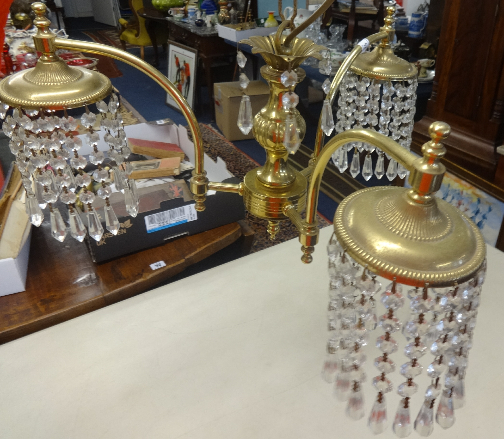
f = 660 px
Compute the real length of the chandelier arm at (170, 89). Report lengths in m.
0.230 m.
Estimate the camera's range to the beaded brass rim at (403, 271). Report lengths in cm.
55.9 cm.
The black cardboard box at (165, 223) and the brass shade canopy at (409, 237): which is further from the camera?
The black cardboard box.
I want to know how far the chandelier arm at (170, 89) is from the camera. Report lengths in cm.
71.8 cm.
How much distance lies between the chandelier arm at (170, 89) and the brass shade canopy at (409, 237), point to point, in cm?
31.0 cm.
